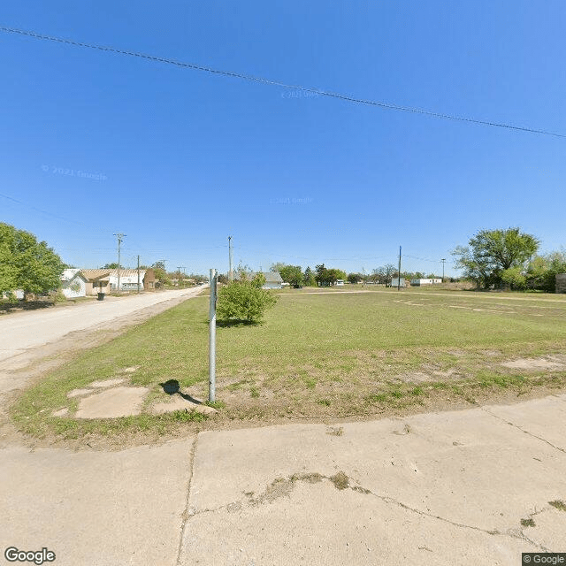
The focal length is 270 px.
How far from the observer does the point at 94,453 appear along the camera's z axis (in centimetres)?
295

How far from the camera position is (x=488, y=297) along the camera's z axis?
33125 millimetres

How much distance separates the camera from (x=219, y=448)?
9.85 ft

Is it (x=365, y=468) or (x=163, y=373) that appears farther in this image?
(x=163, y=373)

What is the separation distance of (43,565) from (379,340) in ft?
27.0

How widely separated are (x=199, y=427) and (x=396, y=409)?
2815mm

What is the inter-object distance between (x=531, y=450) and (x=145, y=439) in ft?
14.4

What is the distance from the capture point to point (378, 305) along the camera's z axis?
2200cm

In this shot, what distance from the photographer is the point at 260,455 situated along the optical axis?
2865 mm

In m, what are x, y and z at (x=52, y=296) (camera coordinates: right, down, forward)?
(-28.04, 1.67, 32.53)

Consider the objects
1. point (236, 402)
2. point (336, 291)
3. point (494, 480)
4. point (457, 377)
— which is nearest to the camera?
point (494, 480)

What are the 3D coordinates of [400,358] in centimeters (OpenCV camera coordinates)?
(286, 185, 653)

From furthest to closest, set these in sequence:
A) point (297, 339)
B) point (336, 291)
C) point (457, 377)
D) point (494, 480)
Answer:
point (336, 291)
point (297, 339)
point (457, 377)
point (494, 480)

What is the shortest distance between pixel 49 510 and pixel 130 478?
576 millimetres

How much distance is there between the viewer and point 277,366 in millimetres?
5977

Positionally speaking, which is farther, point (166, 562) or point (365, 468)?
point (365, 468)

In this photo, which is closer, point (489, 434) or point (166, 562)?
point (166, 562)

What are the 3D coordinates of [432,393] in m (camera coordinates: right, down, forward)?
(2.50, 1.86, 4.49)

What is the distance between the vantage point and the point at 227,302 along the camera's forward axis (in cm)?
1197

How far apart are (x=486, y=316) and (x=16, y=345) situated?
20.8 metres

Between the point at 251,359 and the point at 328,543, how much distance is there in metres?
4.82

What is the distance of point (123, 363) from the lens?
6.34 meters

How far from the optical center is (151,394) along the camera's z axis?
4.46 m
